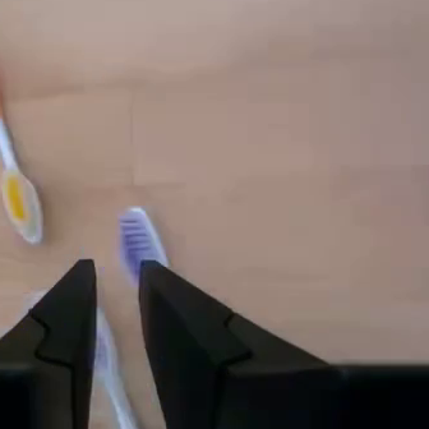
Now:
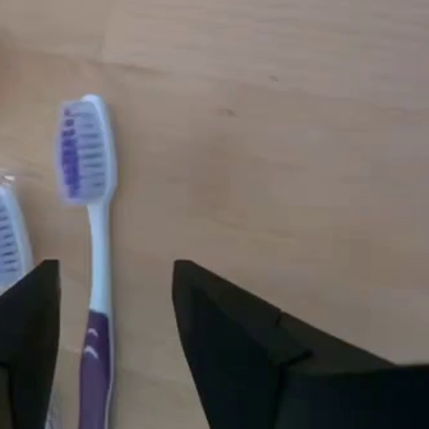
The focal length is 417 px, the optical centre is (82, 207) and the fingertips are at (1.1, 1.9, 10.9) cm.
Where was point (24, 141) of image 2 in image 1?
[91, 252]
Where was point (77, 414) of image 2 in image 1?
out of view
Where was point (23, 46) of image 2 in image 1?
[76, 186]
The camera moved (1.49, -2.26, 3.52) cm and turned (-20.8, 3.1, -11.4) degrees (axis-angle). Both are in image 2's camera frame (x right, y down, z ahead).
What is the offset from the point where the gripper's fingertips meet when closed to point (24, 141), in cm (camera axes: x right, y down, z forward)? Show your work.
Same point in image 1: (91, 252)
Lens distortion: small
Corrected for the turn = (91, 252) rotated by (20.8, -3.1, 11.4) degrees = (74, 98)
Parallax in x = 74 - 24 = 50 px
Pixels from centre = 74 - 82 = -8 px
Depth = (focal length · move right - pixels from centre · move ahead) / parallax = (417 · 1.49 - (-8) · 3.52) / 50 = (621.33 - (-28.16)) / 50 = 649.49 / 50 = 13.0 cm
Right of the camera = (x - centre x) · depth / focal length = (24 - 82) · 13.0 / 417 = -1.8 cm
Down from the camera = (y - centre y) · depth / focal length = (141 - 207) · 13.0 / 417 = -2.1 cm
From the fingertips = (right, down, depth) - fingertips = (-1.8, -2.1, 13.0) - (1.1, 1.9, 10.9) = (-2.9, -4.0, 2.1) cm
Is that point where the fingertips would close? no
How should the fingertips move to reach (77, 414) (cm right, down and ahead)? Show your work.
Same point in image 1: out of view, so can't triangulate
Depth by eye ≈ 13.5 cm
Right of the camera = (x - centre x) · depth / focal length = (77 - 82) · 13.5 / 417 = -0.2 cm
Down from the camera = (y - centre y) · depth / focal length = (414 - 207) · 13.5 / 417 = 6.7 cm
From the fingertips = (right, down, depth) - fingertips = (-0.2, 6.7, 13.5) - (1.1, 1.9, 10.9) = (-1.3, 4.8, 2.6) cm
Is that point where the fingertips would close? no
